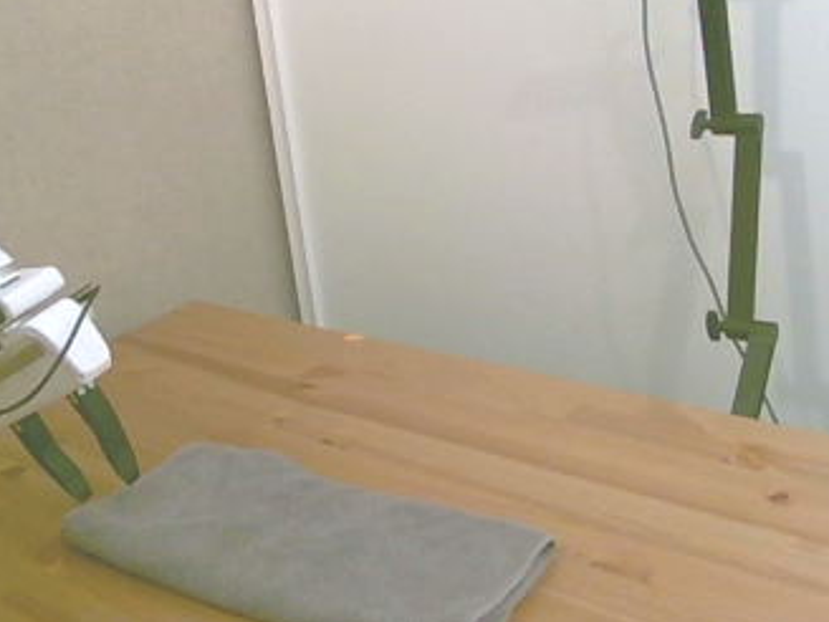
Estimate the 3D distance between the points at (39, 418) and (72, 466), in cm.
5.6
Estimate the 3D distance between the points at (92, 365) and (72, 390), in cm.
4.3
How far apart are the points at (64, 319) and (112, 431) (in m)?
0.11
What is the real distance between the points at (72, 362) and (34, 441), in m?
0.15
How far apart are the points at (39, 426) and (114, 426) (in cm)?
10.1
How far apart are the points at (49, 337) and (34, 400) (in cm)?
9.5
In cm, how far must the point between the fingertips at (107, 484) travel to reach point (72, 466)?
4.9
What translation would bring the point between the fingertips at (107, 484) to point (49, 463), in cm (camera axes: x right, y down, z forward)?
-5.9, -1.4, 1.8
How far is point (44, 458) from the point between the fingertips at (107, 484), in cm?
6.9
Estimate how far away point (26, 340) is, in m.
0.87
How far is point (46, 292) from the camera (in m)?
0.86
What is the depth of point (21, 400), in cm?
91.3
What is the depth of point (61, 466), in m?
0.95
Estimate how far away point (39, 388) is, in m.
0.89
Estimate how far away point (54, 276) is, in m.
0.88
